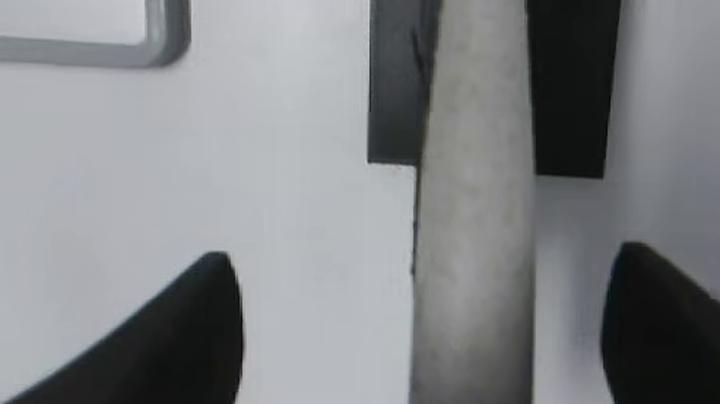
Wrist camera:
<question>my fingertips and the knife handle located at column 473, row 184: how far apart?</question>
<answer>Approximately 3.6 cm.</answer>
